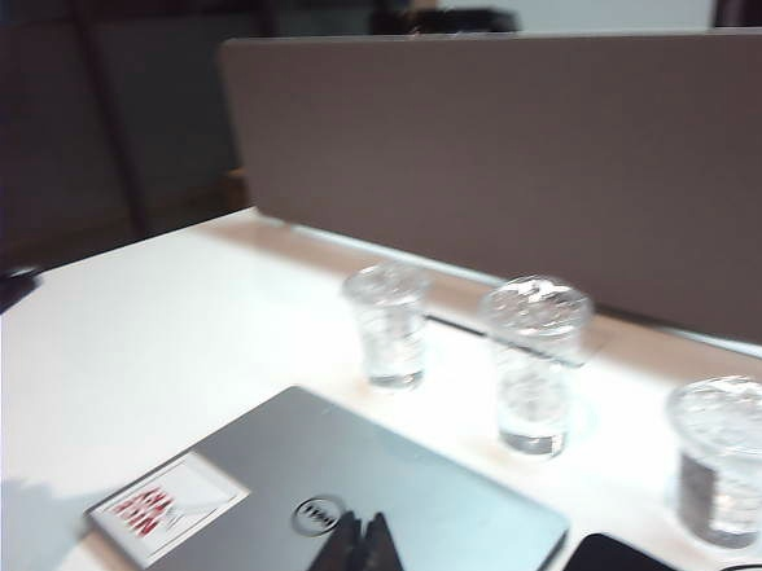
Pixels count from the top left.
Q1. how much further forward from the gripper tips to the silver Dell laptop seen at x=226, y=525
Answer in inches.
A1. 9.5 in

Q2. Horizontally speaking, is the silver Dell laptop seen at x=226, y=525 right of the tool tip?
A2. no

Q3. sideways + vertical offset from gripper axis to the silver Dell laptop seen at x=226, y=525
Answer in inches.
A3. 5.9 in left, 12.0 in down

